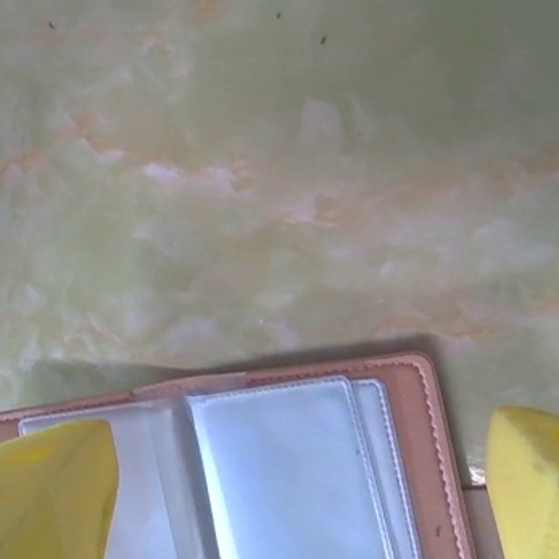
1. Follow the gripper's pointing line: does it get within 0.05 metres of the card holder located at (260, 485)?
no
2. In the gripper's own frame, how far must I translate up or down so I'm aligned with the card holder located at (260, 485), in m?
The up/down move of the end effector in its own frame that lines it up with the card holder located at (260, 485) is 0.089 metres down.
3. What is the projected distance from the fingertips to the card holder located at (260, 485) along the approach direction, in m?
The approach-axis offset between the TCP and the card holder located at (260, 485) is 0.068 metres.
